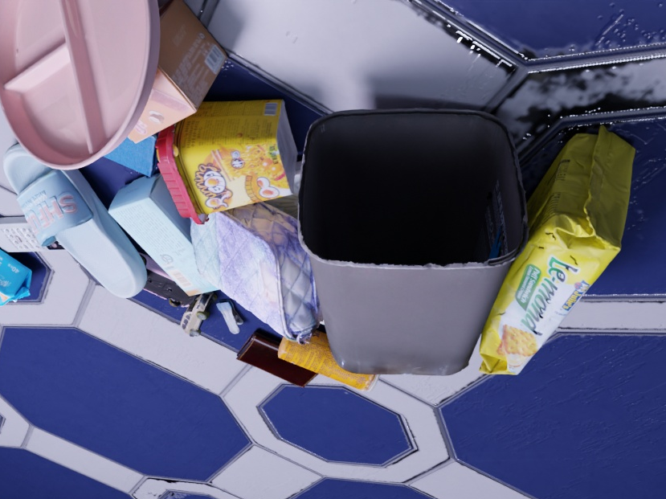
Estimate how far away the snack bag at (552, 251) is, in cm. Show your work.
Opposite edges: (601, 127), (514, 375)
True span ≈ 26.4 cm
Span in the image = sqrt((601 - 514)^2 + (375 - 127)^2) = 263 px
Focal length ≈ 740 px
Distance from the camera = focal length * true span / span in the image = 740 * 26.4 / 263 = 74.3 cm
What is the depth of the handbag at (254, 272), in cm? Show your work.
Opposite edges: (277, 207), (277, 333)
True span ≈ 14.5 cm
Span in the image = 333 - 207 = 126 px
Distance from the camera = focal length * true span / span in the image = 740 * 14.5 / 126 = 85.2 cm
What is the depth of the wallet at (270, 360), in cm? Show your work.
Opposite edges: (245, 342), (316, 374)
True span ≈ 12.1 cm
Span in the image = sqrt((316 - 245)^2 + (374 - 342)^2) = 78 px
Distance from the camera = focal length * true span / span in the image = 740 * 12.1 / 78 = 114.8 cm
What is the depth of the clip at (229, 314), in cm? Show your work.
Opposite edges: (220, 299), (239, 333)
True span ≈ 5.6 cm
Span in the image = sqrt((239 - 220)^2 + (333 - 299)^2) = 39 px
Distance from the camera = focal length * true span / span in the image = 740 * 5.6 / 39 = 106.3 cm
